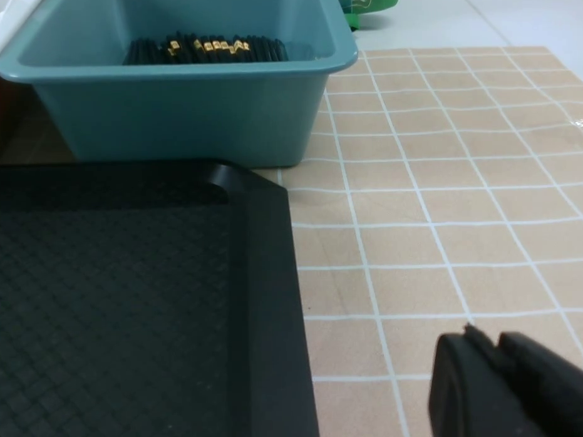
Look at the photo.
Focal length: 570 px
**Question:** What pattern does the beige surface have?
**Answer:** A grid of pale lines between tiles

**Question:** What depth does the camera see the point @ <456, 210> at (millimetres)?
**Answer:** roughly 383mm

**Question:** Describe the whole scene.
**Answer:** A teal plastic bin holding some dark items sits on a beige tiled surface, with part of a green object behind it. A black, tray-like object with a raised rim fills the lower left. Dark, blurry gripper parts show in the lower right corner.

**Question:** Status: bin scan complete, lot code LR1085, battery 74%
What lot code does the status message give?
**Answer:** The lot code is LR1085.

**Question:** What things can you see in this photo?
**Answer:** There is a teal bin with dark items inside, a black tray-like object, a tiled surface, part of something green, and dark gripper parts at the edge.

